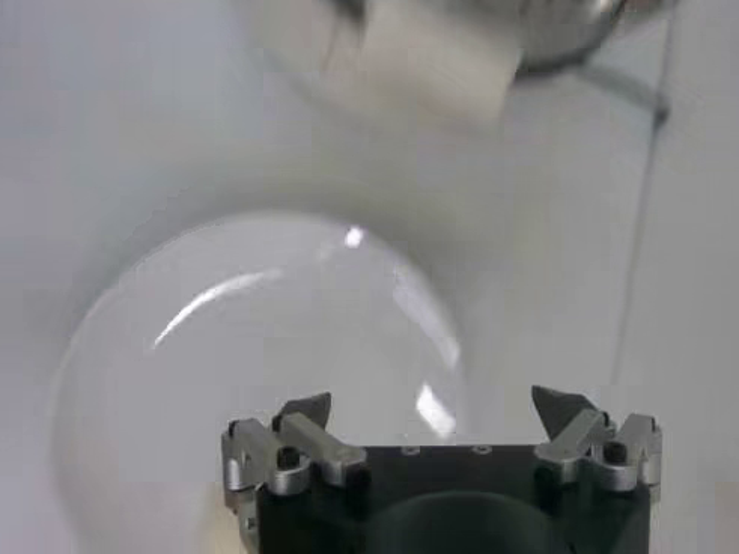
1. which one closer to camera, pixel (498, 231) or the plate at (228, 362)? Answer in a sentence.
The plate at (228, 362) is closest.
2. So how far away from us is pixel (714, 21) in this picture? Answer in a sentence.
The depth is 51.0 cm.
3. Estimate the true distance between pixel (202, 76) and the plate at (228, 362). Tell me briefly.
Somewhere around 22.4 cm.
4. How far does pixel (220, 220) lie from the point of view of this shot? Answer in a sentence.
The depth is 40.0 cm.
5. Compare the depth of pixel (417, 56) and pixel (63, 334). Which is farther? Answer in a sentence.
The farther one is pixel (63, 334).
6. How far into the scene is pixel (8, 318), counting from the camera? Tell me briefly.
36.6 cm, roughly.
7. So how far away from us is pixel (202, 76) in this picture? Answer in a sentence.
The camera is 40.2 cm from pixel (202, 76).
